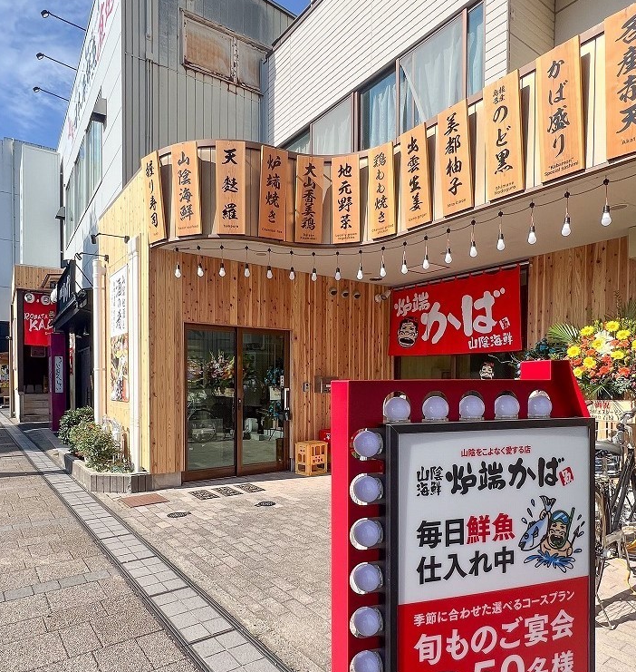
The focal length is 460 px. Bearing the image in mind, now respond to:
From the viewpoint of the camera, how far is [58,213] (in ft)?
68.4

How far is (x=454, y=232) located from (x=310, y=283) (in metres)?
3.32

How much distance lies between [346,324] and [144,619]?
24.3 ft

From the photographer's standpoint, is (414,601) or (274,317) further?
(274,317)

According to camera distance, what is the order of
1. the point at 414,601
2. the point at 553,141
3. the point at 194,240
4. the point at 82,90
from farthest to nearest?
the point at 82,90
the point at 194,240
the point at 553,141
the point at 414,601

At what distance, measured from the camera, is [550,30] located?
25.1ft

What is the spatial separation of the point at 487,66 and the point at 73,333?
12401mm

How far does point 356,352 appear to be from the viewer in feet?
33.5

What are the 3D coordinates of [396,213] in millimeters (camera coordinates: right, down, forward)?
(1061, -1667, 6716)

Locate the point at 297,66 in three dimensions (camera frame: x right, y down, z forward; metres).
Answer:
(-0.52, -6.09, 11.17)

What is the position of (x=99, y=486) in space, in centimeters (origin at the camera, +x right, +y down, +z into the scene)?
(-363, 249, 709)

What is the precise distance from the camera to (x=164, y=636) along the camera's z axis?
316 cm

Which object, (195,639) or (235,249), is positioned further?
(235,249)

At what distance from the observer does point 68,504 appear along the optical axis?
631 centimetres

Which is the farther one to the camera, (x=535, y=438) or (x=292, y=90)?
(x=292, y=90)

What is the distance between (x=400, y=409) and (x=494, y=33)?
7.42 meters

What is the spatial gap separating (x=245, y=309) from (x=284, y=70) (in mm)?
6632

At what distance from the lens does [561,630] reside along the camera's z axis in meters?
1.63

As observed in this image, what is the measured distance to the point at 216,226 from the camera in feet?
22.5

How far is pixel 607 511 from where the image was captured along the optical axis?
4.27 m

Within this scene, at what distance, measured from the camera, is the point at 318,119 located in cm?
1046

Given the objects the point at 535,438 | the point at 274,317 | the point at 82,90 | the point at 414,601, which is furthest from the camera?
the point at 82,90

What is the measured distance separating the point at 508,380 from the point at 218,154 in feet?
20.8
